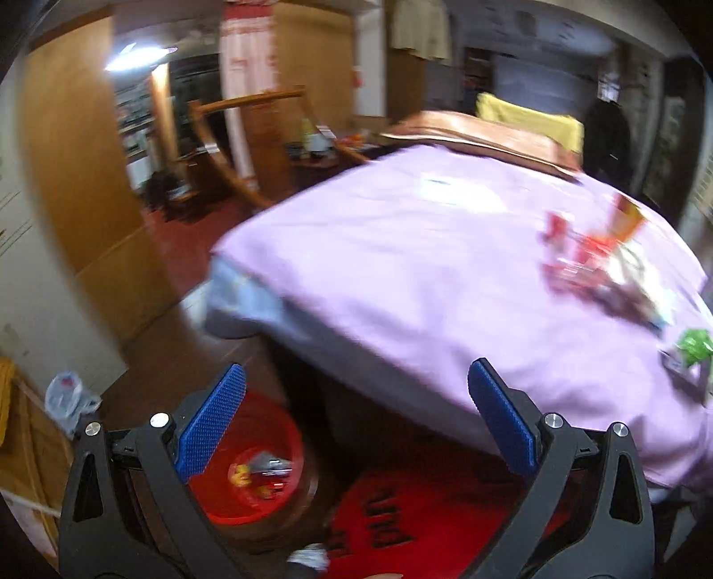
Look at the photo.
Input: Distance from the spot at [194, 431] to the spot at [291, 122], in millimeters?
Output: 2168 millimeters.
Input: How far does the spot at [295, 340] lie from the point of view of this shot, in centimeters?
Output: 23.5 centimeters.
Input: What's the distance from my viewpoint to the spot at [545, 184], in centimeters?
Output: 50.4 centimeters.
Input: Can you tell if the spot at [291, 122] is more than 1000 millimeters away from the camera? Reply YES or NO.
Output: YES.
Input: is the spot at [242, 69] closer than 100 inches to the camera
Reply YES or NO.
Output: YES.
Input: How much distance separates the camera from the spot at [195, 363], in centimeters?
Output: 104.1 centimeters.
